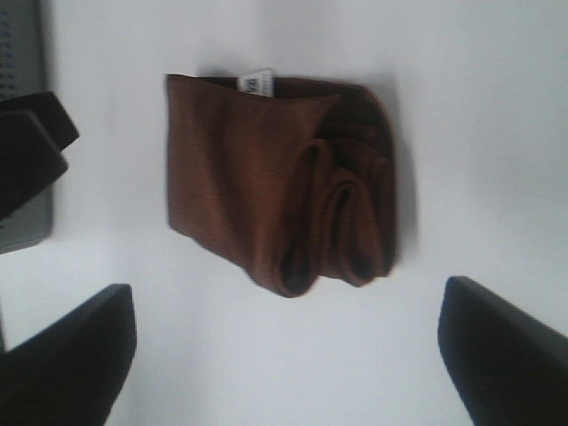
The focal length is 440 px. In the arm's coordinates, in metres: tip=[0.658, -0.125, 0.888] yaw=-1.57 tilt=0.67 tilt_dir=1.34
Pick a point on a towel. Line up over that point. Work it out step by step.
Towel: pixel (275, 215)
Spot straight below the gripper: (449, 208)
Gap right in the picture ≈ -0.079 m
Gap up in the picture ≈ -0.007 m
Picture right, in the arm's axes = (cos(yaw), sin(yaw)) = (cos(-1.57), sin(-1.57)) = (0.001, -1.000)
Picture up, in the arm's axes = (-sin(yaw), cos(yaw)) = (1.000, 0.001)
Move = gap right × picture right + gap up × picture up = -0.079 × (0.001, -1.000) + (-0.007) × (1.000, 0.001) = (-0.007, 0.079) m
New position = tip + move = (0.658, -0.125) + (-0.007, 0.079) = (0.651, -0.046) m
Distance to move = √((-0.007)² + 0.079²) = 0.079 m
Lined up already (within 0.02 m)? 0.079 ≥ 0.02, so no
